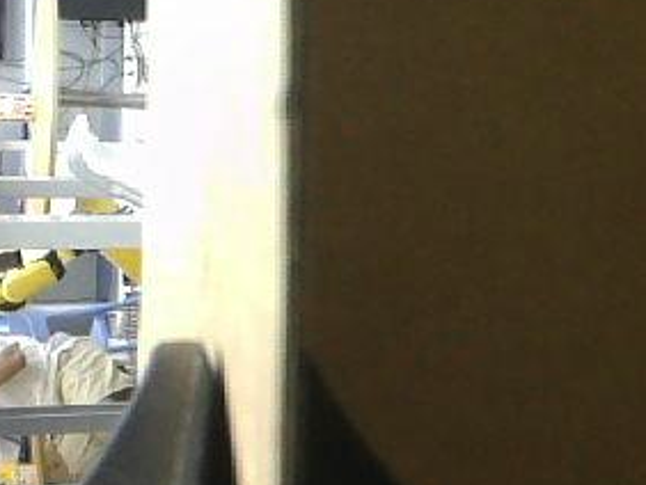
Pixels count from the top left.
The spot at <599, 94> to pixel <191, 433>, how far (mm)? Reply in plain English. My estimate is 43 millimeters.
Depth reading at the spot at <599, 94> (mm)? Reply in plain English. That's 88 millimeters.
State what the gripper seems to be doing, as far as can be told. The gripper is right up against a large pale-edged brown object, perhaps to grasp it, but the exact task is unclear.
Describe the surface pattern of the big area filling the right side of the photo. plain dark brown, no clear markings
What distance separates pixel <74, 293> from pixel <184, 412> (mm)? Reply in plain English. Around 5415 millimeters.
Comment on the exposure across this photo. The left part is bright and overexposed, while the right part is very dark.
